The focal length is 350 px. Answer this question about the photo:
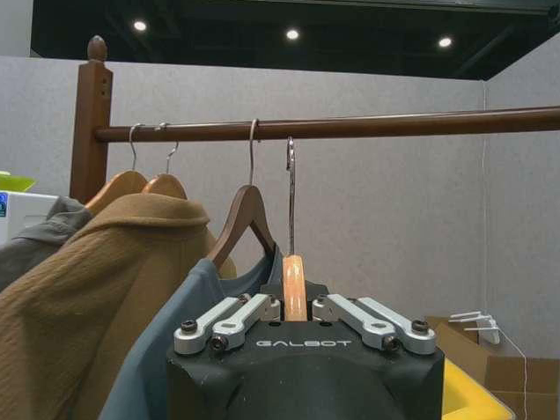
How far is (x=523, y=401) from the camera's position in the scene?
1398 mm

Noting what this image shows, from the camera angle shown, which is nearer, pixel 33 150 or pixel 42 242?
pixel 42 242

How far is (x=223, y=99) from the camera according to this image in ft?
6.624

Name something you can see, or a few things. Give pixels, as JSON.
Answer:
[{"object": "thin horizontal rail", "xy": [350, 127]}, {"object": "wooden hanger", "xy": [295, 287]}]

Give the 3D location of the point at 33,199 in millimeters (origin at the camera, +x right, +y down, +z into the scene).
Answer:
(-1070, -46, 1482)

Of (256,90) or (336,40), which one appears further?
(336,40)

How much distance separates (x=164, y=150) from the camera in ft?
6.532

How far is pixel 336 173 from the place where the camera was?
1993 millimetres

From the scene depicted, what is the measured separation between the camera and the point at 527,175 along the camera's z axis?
1629mm

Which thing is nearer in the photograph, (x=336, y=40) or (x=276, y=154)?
(x=276, y=154)

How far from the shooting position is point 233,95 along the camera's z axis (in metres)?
2.018

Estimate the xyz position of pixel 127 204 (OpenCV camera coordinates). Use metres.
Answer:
(-0.174, -0.006, 0.392)

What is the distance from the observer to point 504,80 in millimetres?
1805

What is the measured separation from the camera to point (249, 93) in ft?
6.619

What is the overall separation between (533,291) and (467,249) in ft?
1.428

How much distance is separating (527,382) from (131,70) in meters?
2.499

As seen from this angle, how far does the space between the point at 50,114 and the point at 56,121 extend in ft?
0.177

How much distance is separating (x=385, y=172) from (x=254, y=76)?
941 mm
